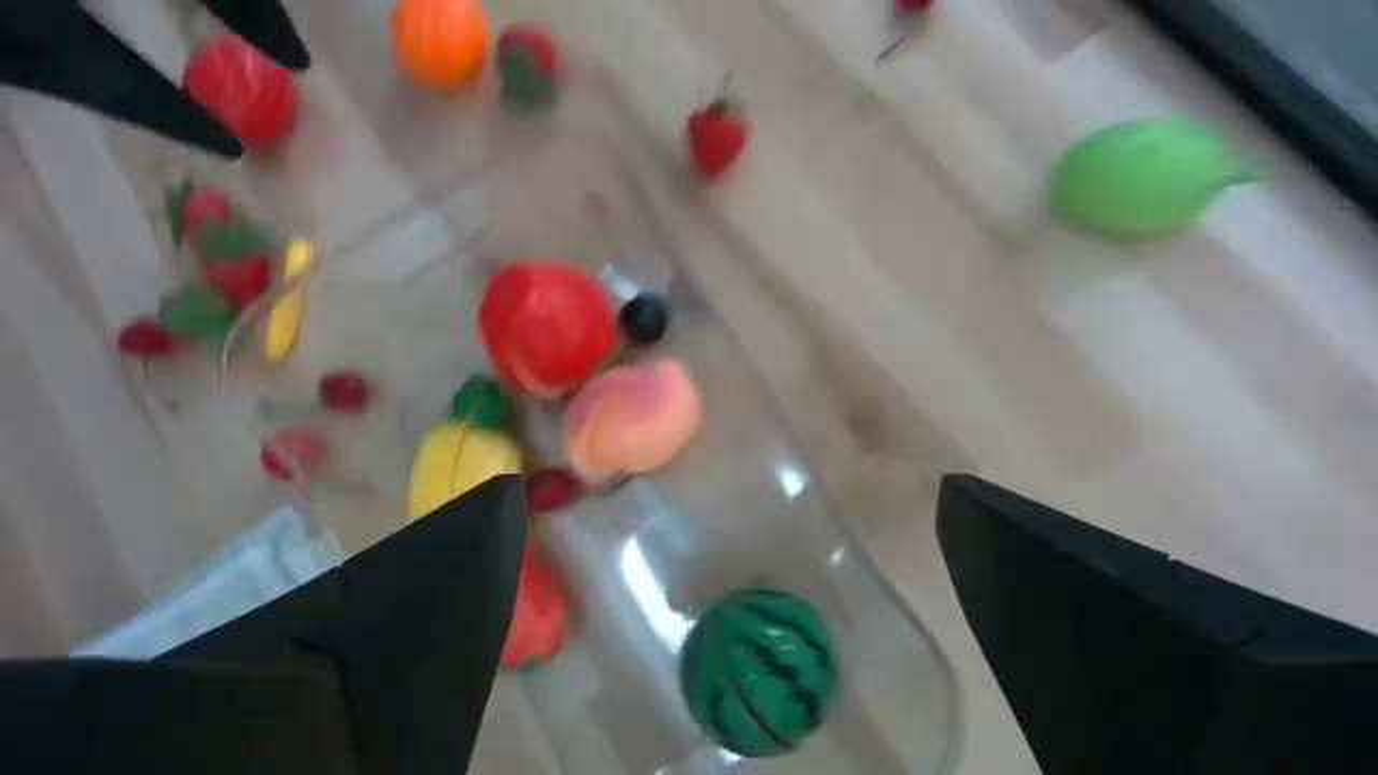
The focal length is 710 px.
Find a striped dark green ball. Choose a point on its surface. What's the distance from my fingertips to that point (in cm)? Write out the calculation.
Where the fingertips would meet: pixel (753, 505), depth ~ 10.9 cm
Striped dark green ball: pixel (758, 668), depth ~ 25.2 cm
Ahead = object depth - fingertip depth = 25.2 - 10.9 = 14.3 cm
Right of the fingertips ~ 1.6 cm
Down from the fingertips ~ 8.3 cm
Distance = sqrt(ahead**2 + right**2 + down**2) = sqrt(14.3**2 + 1.6**2 + 8.3**2) = 16.6 cm
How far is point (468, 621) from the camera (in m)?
0.082
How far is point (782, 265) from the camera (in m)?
0.348
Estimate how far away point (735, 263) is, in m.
0.351
